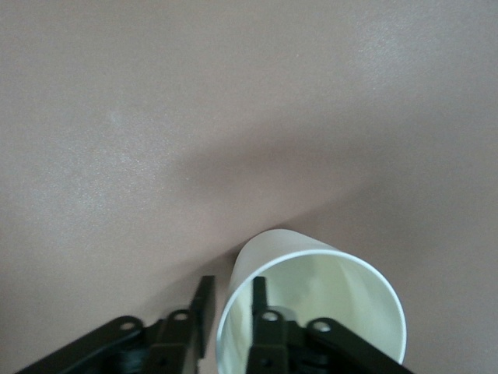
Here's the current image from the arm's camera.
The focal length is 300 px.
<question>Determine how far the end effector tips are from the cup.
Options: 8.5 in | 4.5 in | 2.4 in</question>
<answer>2.4 in</answer>
